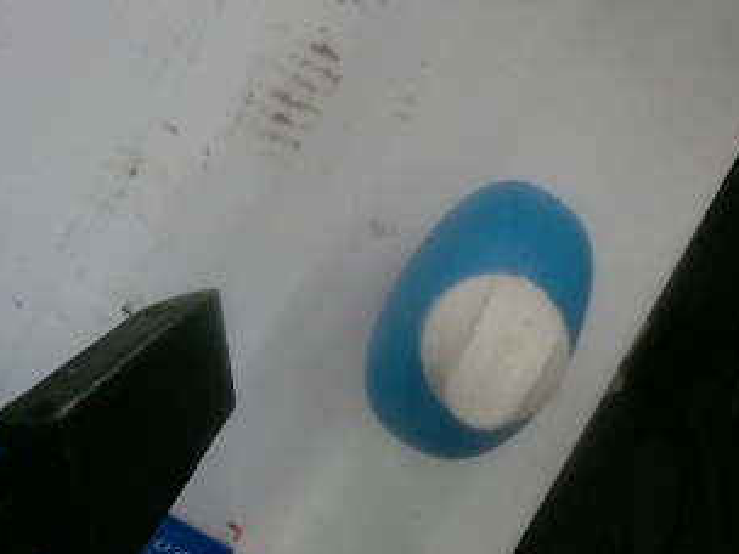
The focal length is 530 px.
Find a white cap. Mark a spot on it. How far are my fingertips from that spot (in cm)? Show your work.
Where the fingertips would meet: at (475, 326), depth: about 11.4 cm
White cap: at (492, 338), depth: about 10.7 cm
Forward = object depth - fingertip depth = 10.7 - 11.4 = -0.7 cm
Right of the fingertips: about 0.3 cm
Down from the fingertips: about 0.2 cm
Distance = sqrt(forward^2 + right^2 + down^2) = sqrt((-0.7)^2 + 0.3^2 + 0.2^2) = 0.8 cm
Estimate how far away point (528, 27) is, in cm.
30.5
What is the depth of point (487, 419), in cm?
10.5
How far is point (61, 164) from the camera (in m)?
0.28
